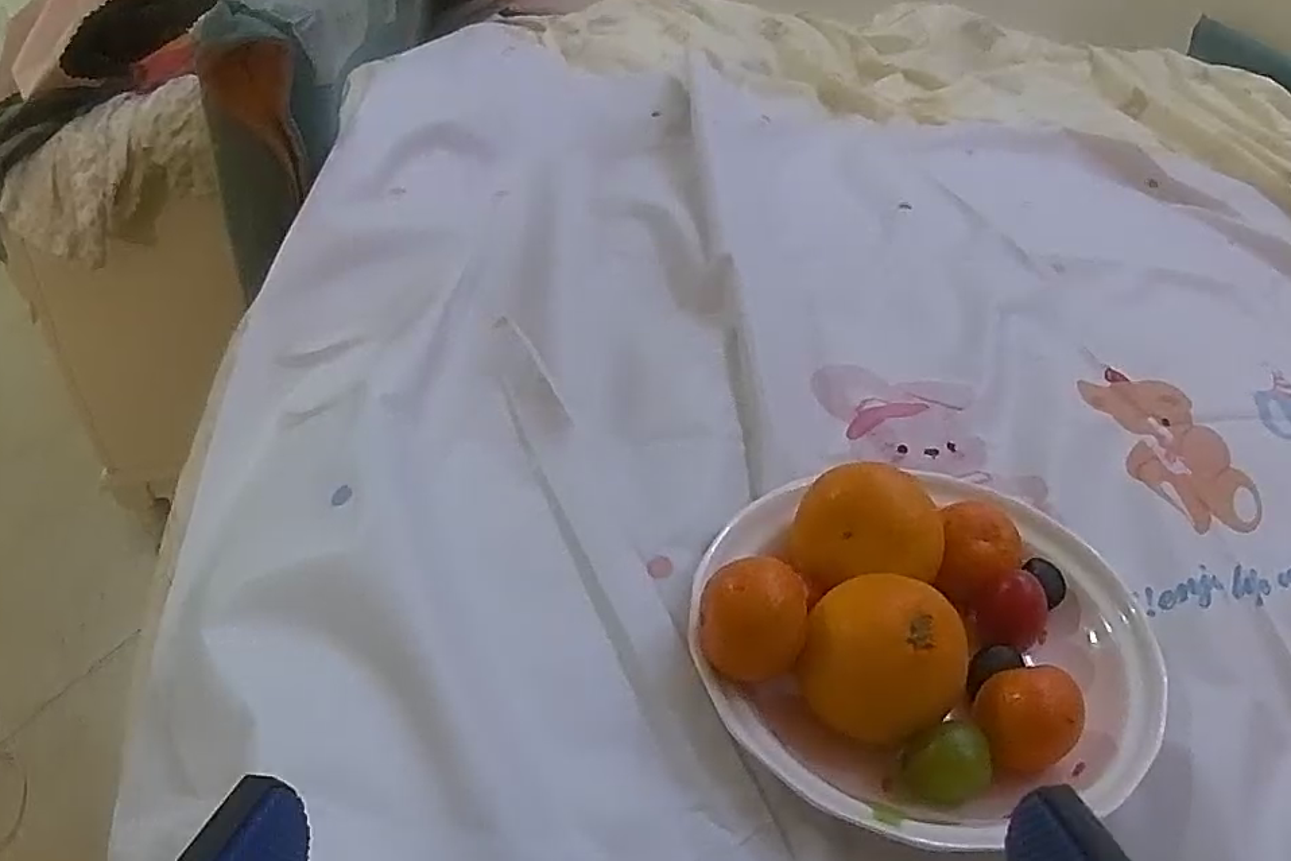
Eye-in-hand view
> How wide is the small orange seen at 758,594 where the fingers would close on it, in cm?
3.7
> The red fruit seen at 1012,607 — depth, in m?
0.316
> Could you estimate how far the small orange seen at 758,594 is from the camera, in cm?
28.1
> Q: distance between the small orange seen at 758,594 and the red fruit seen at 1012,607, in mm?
116
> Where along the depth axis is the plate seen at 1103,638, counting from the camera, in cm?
32.2
